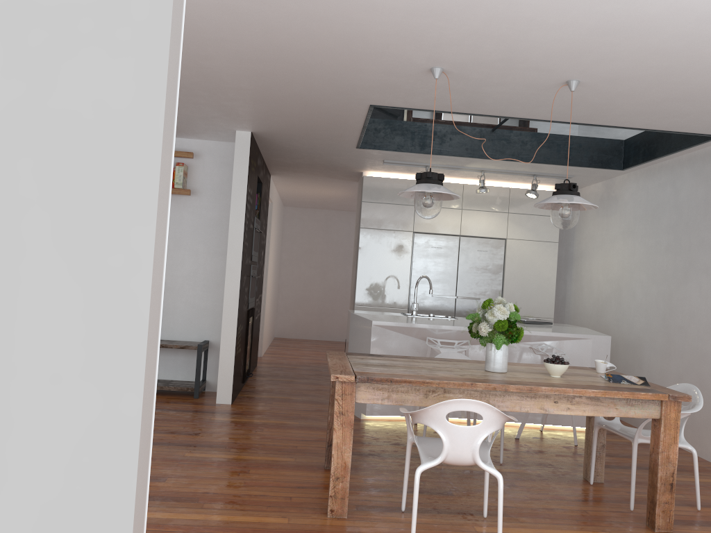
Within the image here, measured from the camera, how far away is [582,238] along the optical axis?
734 centimetres

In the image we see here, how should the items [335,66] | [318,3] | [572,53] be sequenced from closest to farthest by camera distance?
[318,3], [572,53], [335,66]

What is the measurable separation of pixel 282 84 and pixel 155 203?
3144mm

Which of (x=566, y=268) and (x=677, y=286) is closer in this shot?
(x=677, y=286)

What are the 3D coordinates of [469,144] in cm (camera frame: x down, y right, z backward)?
(-121, 112, -610)

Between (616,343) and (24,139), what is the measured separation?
6.21 m

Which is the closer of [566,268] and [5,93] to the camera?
[5,93]

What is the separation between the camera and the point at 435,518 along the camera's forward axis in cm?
323

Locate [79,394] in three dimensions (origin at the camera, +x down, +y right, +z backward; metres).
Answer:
(0.25, -0.55, -1.22)

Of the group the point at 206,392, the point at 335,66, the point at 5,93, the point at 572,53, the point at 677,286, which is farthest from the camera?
the point at 206,392

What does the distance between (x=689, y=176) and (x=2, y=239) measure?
5.46 metres

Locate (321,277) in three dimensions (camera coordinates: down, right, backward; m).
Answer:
(0.22, -0.65, -11.80)

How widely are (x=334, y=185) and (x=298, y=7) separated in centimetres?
568

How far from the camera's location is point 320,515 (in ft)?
10.4

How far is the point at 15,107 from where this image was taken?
48.2 inches

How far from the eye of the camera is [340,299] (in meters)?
11.8

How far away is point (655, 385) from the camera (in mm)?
3520

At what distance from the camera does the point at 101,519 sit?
1.22 meters

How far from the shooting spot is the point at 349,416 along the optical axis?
10.3 feet

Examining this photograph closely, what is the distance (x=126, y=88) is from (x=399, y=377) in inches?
87.9

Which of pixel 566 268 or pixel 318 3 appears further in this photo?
pixel 566 268

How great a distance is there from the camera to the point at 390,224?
7264 millimetres

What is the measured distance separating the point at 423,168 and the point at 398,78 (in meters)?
3.02
